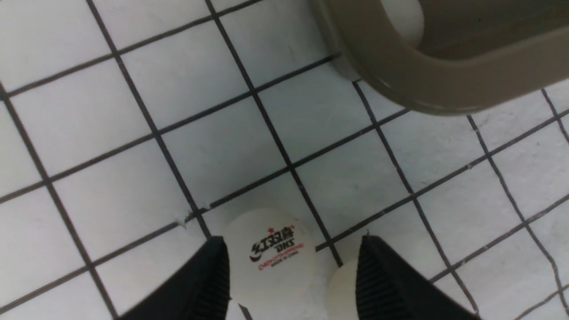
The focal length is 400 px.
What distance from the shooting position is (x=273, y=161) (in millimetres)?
184

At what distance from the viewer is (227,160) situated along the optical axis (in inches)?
7.08

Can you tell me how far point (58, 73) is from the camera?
0.560 ft

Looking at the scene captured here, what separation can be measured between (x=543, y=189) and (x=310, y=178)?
0.406ft

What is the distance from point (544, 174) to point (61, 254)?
0.759ft

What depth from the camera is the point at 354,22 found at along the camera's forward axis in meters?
0.105

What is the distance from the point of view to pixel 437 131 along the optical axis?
0.201m

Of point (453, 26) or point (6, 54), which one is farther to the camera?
point (453, 26)

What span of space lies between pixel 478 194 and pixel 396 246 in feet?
0.167

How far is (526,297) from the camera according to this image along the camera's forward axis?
0.654 ft

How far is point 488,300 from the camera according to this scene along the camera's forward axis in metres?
0.195

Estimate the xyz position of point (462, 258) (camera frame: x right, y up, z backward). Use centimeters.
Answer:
(8.6, -4.5, -19.5)

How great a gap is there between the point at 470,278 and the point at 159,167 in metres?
0.155

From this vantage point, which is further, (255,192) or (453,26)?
(453,26)

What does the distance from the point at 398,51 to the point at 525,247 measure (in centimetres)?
14.9

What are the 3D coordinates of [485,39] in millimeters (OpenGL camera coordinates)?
(99, 63, -200)

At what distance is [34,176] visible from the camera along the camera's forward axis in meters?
0.164

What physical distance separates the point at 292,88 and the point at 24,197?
4.81 inches

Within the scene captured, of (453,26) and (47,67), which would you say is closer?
(47,67)

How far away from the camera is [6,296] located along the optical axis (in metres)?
0.158

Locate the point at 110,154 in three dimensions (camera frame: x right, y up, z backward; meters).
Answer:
(-0.075, 0.005, -0.171)
